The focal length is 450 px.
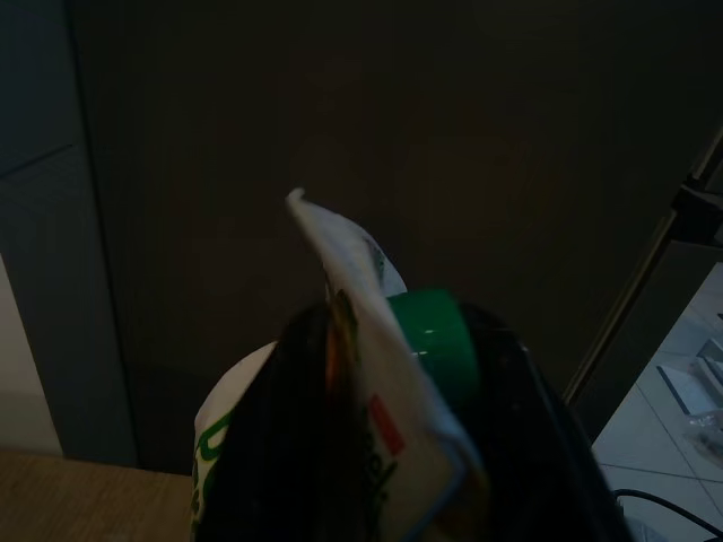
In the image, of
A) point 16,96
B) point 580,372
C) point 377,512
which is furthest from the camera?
point 580,372

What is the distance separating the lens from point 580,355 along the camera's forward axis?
1.573ft

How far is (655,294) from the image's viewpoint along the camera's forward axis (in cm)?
43.4

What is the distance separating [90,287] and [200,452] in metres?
0.412

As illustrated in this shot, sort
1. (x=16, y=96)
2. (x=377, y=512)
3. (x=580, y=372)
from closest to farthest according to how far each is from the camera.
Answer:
(x=377, y=512) < (x=16, y=96) < (x=580, y=372)

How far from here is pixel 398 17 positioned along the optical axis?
1.055ft

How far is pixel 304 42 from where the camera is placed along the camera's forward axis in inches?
13.19

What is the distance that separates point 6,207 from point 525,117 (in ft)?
1.306

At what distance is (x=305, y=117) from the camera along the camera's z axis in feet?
1.195

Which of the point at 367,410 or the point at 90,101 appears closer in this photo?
the point at 367,410

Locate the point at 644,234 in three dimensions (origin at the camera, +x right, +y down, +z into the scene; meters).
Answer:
(0.259, -0.035, 0.409)

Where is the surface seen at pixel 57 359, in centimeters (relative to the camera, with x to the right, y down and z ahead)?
(-27.9, 8.0, 40.8)

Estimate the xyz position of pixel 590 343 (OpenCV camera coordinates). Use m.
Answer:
(0.240, 0.075, 0.472)

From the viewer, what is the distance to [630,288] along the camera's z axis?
17.19 inches

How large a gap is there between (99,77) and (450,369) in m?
0.408

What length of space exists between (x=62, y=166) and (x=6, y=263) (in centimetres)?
9.3

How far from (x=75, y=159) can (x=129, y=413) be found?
1.084 ft

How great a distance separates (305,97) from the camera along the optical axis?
0.356 m

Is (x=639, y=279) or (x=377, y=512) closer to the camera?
(x=377, y=512)

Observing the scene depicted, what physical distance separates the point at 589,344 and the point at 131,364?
511mm

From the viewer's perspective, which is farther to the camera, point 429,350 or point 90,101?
point 90,101

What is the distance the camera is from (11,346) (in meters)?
0.368

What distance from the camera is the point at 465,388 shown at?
0.074 m
